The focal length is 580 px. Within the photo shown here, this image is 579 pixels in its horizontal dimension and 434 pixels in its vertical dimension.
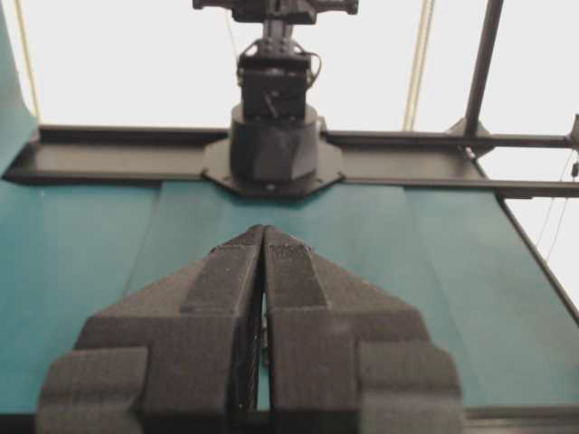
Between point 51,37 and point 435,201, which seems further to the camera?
point 51,37

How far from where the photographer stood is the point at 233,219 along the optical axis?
0.664 m

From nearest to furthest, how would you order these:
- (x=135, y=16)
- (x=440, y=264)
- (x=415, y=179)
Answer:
1. (x=440, y=264)
2. (x=415, y=179)
3. (x=135, y=16)

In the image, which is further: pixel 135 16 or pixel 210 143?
pixel 135 16

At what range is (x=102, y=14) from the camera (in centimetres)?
112.7

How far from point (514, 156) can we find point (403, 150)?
239mm

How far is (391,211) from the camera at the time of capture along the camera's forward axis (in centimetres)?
69.4

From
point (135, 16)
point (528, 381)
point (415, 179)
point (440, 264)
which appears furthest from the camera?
point (135, 16)

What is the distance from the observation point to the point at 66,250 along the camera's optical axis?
608 mm

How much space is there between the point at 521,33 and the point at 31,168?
37.51 inches

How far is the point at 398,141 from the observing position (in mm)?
886

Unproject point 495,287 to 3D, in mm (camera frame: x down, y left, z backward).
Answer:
(76, -219, -583)

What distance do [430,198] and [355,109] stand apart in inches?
22.62

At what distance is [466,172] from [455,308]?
0.311 metres

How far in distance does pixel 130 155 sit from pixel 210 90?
17.16 inches

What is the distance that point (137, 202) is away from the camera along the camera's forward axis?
2.305 feet

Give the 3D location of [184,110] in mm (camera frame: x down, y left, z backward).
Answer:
(-220, 203, -1234)

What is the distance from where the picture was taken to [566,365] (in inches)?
19.23

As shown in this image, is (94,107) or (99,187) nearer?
(99,187)

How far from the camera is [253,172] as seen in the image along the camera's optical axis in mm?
715

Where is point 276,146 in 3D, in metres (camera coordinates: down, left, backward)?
(-0.080, 0.003, -0.691)

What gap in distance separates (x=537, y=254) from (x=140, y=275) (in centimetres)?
42.6

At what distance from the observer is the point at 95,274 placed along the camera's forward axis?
0.571m
